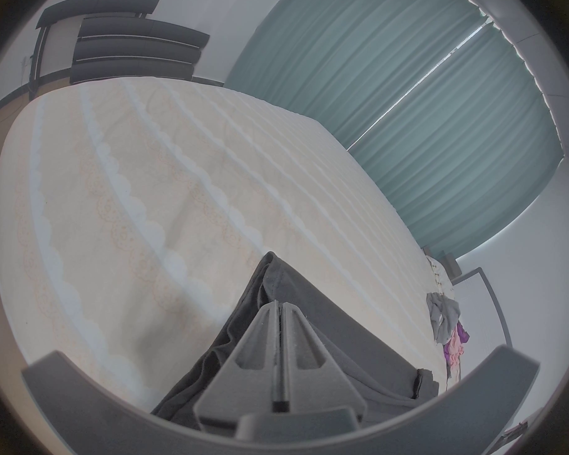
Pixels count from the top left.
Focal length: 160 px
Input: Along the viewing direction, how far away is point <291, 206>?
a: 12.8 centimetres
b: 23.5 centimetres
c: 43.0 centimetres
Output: b
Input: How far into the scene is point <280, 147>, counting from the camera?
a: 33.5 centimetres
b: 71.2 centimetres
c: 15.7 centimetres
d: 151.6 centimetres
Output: a
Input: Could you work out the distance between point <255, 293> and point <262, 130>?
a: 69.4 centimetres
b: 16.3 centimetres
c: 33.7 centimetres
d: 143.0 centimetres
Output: c
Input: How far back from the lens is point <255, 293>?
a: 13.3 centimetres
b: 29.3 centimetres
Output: a
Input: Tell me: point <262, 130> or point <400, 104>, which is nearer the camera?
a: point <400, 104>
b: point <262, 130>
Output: b
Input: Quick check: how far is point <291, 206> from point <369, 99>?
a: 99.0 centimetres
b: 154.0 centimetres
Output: b
